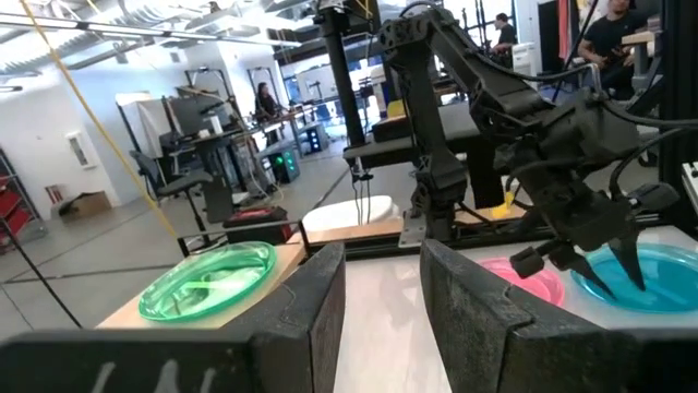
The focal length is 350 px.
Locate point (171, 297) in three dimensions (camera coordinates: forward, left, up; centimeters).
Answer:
(39.1, 20.1, -10.9)

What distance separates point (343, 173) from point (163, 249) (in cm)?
202.3

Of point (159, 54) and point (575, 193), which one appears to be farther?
point (159, 54)

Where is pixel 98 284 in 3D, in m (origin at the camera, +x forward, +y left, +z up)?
(3.012, 2.183, -0.728)

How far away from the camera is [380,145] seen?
1.010 m

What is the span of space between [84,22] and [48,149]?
2.059 meters

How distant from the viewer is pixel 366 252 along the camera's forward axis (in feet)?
2.296

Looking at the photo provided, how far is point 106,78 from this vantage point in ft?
15.524

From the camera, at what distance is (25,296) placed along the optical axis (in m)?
3.144

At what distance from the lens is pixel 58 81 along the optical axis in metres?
4.723

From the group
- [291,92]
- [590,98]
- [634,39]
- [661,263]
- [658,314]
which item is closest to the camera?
[590,98]

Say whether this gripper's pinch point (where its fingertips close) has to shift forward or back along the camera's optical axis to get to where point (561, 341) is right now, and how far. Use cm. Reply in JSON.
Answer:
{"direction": "back", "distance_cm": 6.4}

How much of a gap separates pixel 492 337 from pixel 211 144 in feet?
12.959

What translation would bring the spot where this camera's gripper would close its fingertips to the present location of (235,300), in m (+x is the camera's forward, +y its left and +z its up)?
(0.245, 0.128, -0.083)

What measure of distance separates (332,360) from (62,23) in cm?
529.7

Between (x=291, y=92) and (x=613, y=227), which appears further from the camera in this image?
(x=291, y=92)

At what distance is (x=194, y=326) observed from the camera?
1.110 feet

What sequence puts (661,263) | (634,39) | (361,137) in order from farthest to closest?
(634,39)
(361,137)
(661,263)

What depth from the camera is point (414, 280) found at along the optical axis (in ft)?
1.924

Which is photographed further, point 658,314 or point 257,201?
point 257,201

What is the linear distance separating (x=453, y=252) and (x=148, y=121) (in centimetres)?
548.1

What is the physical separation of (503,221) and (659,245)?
0.236 m

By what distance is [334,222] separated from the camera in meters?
1.380

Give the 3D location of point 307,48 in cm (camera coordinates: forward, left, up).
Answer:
(480.1, 61.2, 206.1)

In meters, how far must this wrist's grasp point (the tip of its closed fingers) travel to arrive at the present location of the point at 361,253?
0.600

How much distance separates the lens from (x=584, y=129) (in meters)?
0.334

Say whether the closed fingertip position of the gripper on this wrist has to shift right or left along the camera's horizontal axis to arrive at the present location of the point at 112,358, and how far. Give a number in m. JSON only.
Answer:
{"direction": "left", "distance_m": 0.034}
